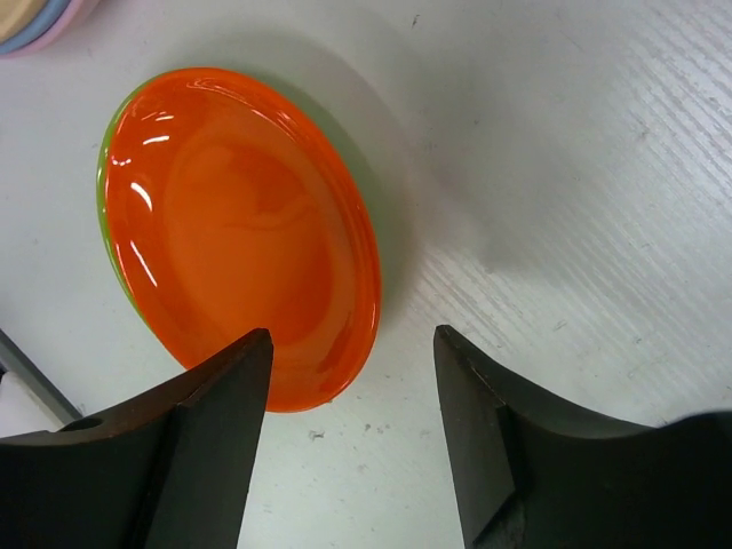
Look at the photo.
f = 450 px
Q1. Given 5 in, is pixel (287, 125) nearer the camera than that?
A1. no

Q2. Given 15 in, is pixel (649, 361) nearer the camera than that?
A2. yes

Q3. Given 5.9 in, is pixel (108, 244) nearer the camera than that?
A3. no

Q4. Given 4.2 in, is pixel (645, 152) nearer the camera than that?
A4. no

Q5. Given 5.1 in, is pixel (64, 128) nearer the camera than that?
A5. no

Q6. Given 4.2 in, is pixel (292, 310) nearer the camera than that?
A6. no

